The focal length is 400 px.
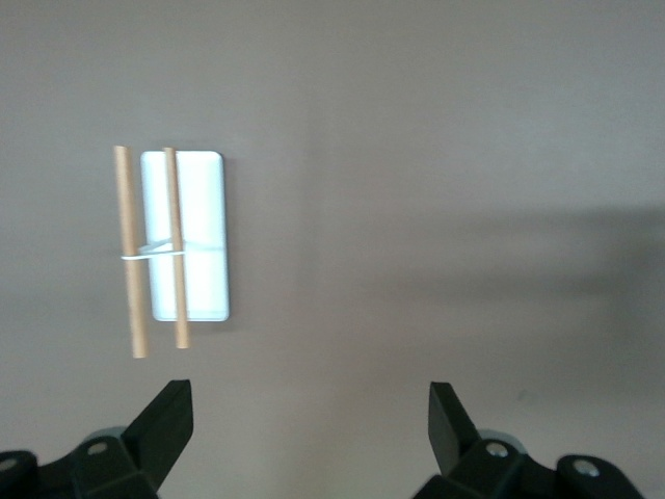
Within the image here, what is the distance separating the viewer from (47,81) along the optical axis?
1.762 ft

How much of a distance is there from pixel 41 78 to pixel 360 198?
0.459 meters

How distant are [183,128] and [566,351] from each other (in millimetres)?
650

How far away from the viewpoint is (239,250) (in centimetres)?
57.8

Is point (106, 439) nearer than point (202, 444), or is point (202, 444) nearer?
point (106, 439)

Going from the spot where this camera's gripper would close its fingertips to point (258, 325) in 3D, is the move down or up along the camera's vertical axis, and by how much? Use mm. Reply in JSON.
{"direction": "down", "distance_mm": 44}

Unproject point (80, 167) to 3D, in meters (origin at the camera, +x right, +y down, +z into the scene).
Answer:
(-0.356, -0.120, 0.556)

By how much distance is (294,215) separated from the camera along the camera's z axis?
571mm

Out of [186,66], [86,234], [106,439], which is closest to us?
[106,439]

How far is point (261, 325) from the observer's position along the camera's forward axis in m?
0.597

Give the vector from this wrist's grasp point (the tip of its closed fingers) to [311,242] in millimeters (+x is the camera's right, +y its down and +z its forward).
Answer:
(-25, -78, 413)

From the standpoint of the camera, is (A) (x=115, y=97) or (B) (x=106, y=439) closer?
(B) (x=106, y=439)

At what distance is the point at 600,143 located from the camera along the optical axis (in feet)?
1.836

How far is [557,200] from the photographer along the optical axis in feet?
1.876

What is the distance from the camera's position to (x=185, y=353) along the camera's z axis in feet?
1.978

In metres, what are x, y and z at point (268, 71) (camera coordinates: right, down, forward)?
(-0.090, -0.245, 0.538)

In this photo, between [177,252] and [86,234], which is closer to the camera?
[177,252]

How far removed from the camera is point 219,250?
0.571 m

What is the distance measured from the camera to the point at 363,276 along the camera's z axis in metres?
0.587

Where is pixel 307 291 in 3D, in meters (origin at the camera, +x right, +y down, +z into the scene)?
(-0.042, 0.055, 0.589)

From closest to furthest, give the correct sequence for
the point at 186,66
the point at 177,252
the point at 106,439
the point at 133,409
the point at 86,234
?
the point at 106,439, the point at 177,252, the point at 186,66, the point at 86,234, the point at 133,409

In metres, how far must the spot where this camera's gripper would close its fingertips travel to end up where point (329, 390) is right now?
0.474

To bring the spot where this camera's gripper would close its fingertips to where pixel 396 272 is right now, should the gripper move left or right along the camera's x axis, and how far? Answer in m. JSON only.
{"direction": "right", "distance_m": 0.098}

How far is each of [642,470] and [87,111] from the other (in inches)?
39.24

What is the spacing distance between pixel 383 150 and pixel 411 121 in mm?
54

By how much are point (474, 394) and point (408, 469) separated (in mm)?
161

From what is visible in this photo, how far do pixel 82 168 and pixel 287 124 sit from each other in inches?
11.52
